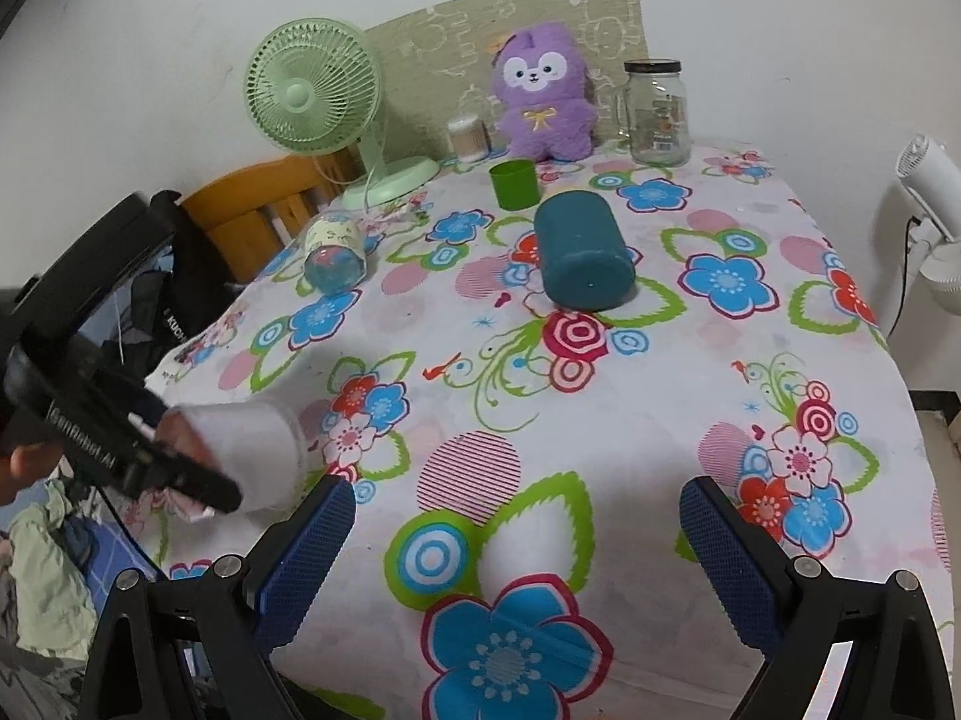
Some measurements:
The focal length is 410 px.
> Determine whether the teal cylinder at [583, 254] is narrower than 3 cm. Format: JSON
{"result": false}
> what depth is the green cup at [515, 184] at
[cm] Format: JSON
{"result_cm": 41.3}
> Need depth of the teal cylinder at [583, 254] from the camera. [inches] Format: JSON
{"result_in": 10.0}
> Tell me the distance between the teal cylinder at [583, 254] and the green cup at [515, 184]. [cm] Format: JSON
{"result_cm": 20.7}
